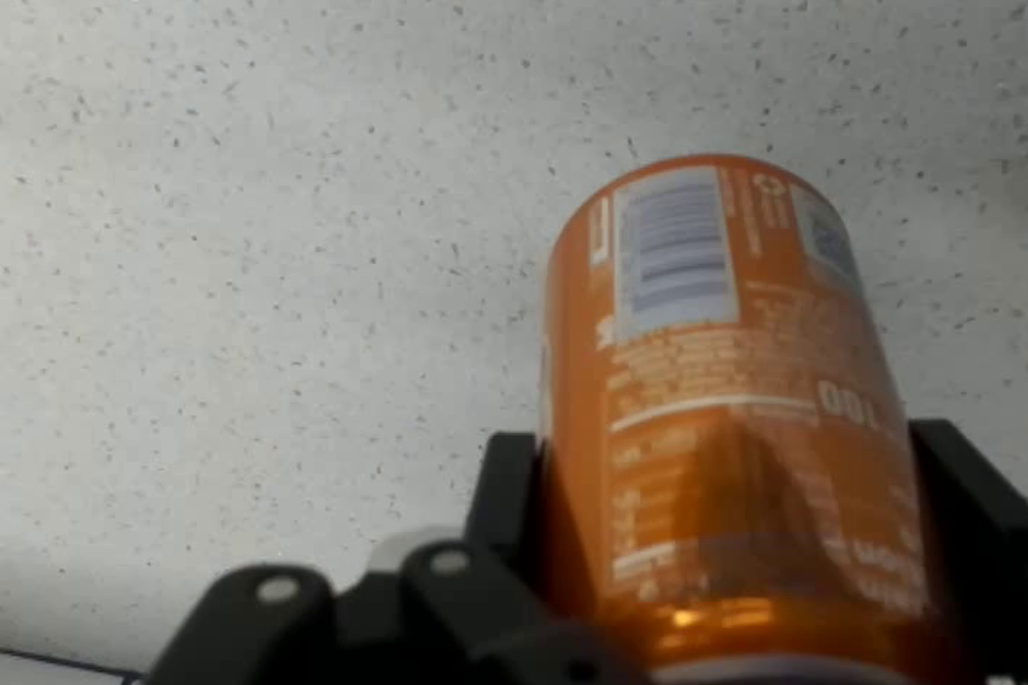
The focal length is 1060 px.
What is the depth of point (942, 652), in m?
0.121
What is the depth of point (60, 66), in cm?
34.5
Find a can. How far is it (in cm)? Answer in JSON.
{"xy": [735, 538], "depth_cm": 12.4}
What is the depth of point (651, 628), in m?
0.120
